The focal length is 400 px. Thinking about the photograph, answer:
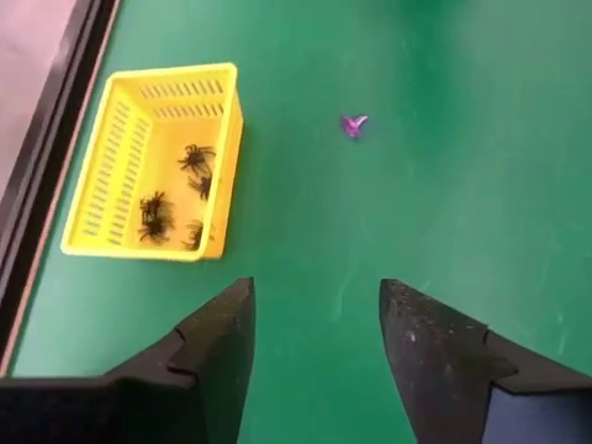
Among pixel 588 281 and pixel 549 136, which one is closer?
pixel 588 281

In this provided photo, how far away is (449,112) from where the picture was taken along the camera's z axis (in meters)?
0.311

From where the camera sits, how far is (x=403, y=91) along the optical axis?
0.325m

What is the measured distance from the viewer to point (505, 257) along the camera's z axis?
26.9 centimetres

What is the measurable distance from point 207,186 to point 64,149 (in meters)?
0.165

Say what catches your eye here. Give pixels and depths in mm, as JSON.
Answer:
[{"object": "yellow basket", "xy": [158, 160], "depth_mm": 349}]

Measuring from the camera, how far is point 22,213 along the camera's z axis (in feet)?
1.155

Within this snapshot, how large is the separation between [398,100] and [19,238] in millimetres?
348

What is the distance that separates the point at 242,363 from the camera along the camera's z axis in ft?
0.284

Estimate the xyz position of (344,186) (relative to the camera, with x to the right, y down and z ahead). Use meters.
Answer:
(0.037, -0.027, 0.310)

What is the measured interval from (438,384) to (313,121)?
283 millimetres

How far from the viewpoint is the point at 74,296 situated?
0.330m

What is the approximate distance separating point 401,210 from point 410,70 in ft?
0.399

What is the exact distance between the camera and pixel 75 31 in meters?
0.411

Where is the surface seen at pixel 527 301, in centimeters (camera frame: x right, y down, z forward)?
(14.8, 5.1, 25.8)

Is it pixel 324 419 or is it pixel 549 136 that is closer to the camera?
pixel 324 419

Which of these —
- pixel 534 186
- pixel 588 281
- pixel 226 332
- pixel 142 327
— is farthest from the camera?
pixel 142 327

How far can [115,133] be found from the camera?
324mm
